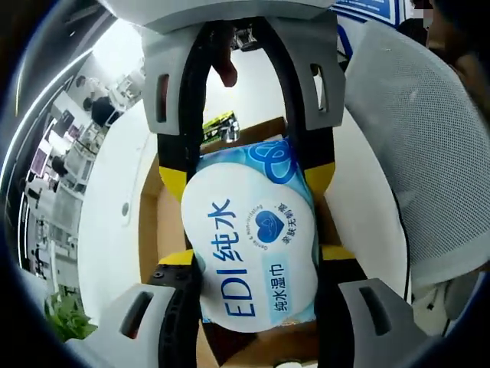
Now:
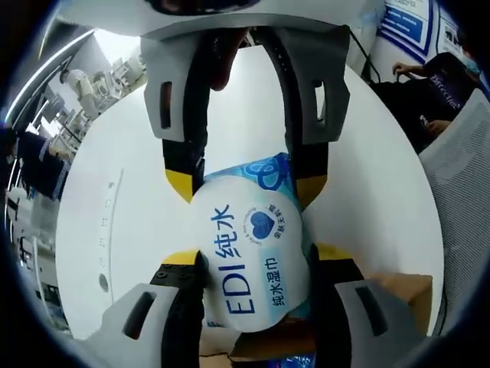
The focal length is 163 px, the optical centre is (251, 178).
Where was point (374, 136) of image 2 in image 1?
hidden
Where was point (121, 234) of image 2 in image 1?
[145, 168]
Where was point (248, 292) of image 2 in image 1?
moved
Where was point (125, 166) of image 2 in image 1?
[149, 136]
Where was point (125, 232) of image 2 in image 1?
[148, 166]
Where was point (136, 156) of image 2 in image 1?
hidden
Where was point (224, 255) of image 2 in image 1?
moved
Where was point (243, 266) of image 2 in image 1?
moved
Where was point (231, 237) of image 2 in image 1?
moved
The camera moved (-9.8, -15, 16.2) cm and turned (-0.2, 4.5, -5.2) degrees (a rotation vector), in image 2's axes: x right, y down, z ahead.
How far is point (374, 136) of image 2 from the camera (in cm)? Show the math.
In image 1: hidden, so can't triangulate
Depth by eye ≈ 19.8 cm
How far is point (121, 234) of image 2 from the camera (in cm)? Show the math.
In image 1: (145, 168)
Lens distortion: too large to triangulate
Depth by eye ≈ 19.7 cm
